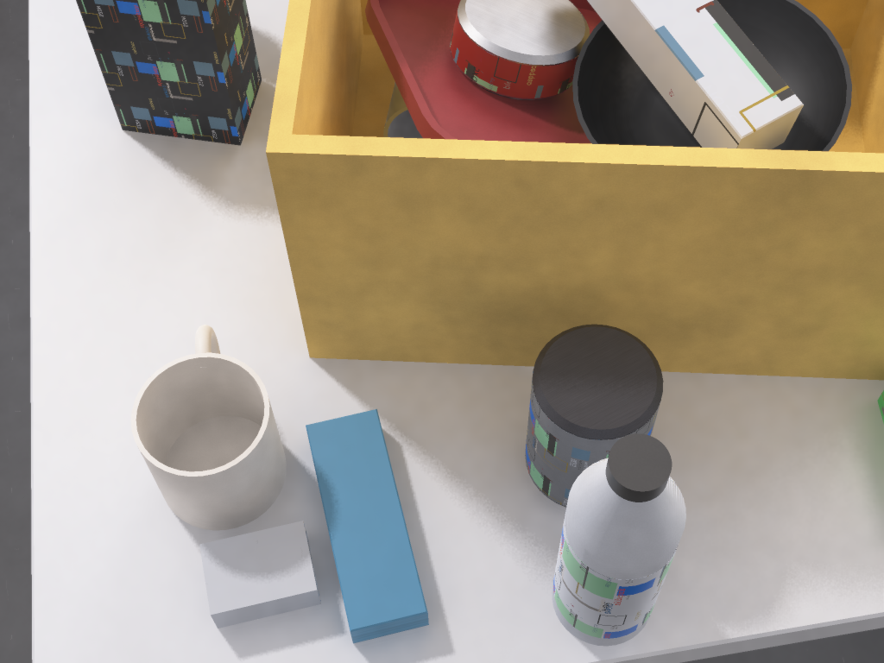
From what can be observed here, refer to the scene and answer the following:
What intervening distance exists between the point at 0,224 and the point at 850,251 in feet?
5.299

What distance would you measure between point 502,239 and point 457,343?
0.403ft

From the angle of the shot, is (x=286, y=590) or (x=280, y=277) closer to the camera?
(x=286, y=590)

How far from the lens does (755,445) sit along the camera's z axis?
0.823 meters

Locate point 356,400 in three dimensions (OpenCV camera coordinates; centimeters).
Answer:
(-5.6, 4.6, 84.3)

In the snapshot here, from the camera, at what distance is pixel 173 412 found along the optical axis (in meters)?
0.803

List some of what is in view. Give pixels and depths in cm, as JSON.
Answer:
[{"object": "bottle", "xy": [617, 542], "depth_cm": 63.4}, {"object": "block", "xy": [259, 574], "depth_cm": 75.7}]

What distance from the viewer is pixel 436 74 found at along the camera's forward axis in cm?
80.3

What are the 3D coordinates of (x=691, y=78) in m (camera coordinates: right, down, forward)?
(0.142, -0.144, 0.732)

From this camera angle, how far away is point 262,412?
803 millimetres

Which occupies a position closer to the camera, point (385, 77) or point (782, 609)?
point (782, 609)

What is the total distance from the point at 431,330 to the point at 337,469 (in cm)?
10.7

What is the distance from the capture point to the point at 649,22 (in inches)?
29.30

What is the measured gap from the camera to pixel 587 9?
920 millimetres

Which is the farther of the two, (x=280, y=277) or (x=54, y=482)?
(x=280, y=277)

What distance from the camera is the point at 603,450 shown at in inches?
28.43

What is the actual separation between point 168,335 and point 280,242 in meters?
0.104

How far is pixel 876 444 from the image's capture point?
82.2 centimetres
